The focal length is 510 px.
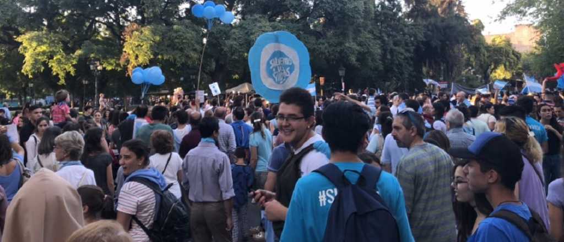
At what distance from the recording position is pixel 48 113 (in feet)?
42.4

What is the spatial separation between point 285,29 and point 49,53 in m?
13.3

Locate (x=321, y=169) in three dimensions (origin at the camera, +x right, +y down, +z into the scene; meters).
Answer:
(0.17, 0.21, 2.23)

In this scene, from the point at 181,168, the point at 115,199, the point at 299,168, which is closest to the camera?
the point at 299,168

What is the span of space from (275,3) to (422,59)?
56.8 ft

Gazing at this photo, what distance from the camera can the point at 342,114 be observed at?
7.66 feet

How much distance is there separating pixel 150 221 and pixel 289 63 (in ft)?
8.51

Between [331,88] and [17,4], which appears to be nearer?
[17,4]

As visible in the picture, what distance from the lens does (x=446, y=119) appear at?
257 inches

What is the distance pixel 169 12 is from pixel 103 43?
4.33 m

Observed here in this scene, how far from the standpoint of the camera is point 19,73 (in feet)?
115

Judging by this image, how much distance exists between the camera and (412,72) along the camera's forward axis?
1682 inches

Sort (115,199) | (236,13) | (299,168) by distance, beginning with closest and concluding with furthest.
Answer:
(299,168) → (115,199) → (236,13)

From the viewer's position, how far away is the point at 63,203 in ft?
9.61

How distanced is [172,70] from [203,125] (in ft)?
90.7

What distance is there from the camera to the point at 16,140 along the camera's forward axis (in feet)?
22.6

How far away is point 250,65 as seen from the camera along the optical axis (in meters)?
5.84

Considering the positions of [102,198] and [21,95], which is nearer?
[102,198]

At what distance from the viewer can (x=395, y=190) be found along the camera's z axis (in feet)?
7.52

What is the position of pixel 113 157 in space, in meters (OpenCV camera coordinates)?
(-2.61, 0.57, 7.93)

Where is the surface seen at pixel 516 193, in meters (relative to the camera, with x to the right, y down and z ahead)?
(1.73, 0.53, 3.78)

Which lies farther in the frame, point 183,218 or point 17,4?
point 17,4

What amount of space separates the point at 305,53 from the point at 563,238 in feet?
11.0
